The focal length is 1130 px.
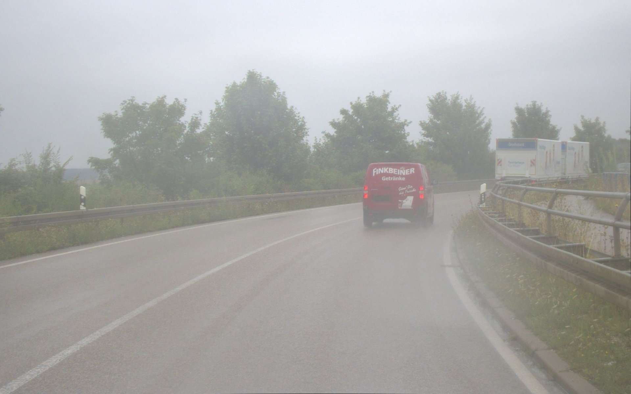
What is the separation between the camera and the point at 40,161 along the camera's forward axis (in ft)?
132

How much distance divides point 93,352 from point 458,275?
343 inches

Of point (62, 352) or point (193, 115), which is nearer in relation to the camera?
point (62, 352)

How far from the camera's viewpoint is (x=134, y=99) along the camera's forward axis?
44733 millimetres

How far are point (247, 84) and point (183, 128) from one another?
1504 cm

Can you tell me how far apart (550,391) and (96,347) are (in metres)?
4.14

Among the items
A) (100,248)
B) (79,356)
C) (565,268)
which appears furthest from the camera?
(100,248)

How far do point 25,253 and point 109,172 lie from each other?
24717mm

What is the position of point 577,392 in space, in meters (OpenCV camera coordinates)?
(1.83, 1.38, 7.81)

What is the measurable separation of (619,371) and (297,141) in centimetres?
4952

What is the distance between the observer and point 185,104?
43.9 meters

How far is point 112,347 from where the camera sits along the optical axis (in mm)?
9953

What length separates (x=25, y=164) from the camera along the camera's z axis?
35.2 m

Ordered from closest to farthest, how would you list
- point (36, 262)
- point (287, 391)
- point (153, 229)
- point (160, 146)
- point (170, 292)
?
point (287, 391), point (170, 292), point (36, 262), point (153, 229), point (160, 146)

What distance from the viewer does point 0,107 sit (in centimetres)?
2777

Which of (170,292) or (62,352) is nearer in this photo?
(62,352)

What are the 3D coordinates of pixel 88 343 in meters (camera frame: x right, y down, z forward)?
(-2.02, 1.34, 10.11)

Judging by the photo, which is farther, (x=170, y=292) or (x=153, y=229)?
(x=153, y=229)

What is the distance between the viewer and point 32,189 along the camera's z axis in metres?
34.5

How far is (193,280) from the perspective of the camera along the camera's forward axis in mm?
16317

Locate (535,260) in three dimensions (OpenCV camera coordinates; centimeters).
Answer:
(269, 81, 1362)

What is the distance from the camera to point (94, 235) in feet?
81.5

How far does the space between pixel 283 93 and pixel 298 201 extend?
9.70 meters
